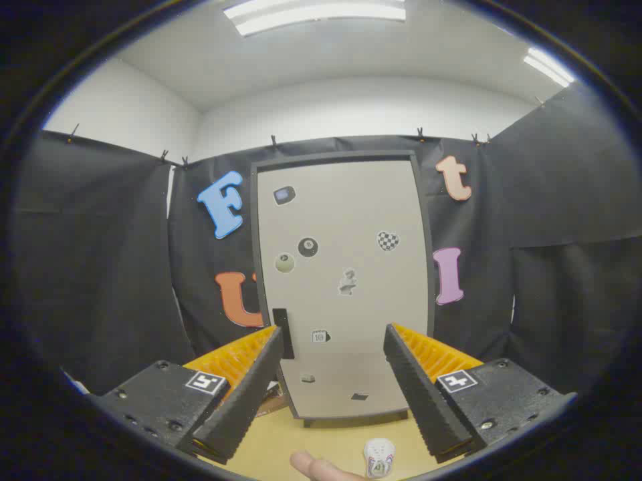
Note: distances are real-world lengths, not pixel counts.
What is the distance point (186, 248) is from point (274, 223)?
848 mm

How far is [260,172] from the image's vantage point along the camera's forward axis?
490 millimetres

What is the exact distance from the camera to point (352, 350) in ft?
1.410

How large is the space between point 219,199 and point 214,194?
5.1 cm

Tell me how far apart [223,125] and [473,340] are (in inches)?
85.72

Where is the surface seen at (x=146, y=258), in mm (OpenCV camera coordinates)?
(-908, 96, 865)

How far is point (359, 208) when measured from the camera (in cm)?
45.9

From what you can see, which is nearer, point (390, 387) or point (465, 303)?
point (390, 387)

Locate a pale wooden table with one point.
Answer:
(287,437)

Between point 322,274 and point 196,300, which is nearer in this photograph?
point 322,274

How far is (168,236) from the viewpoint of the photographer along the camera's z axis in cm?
103.6

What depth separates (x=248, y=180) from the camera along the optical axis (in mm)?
1079

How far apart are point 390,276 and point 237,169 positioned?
105.1 centimetres

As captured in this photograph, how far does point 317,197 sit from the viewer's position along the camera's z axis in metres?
0.471

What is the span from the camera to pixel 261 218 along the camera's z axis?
18.88 inches

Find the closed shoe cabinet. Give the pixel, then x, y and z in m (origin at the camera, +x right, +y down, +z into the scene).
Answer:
[342, 280], at (0.045, 0.096, 0.448)

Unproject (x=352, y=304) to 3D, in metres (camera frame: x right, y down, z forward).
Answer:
(0.065, 0.154, 0.441)

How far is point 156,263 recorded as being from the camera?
0.923 metres

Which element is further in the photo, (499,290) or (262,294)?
(499,290)
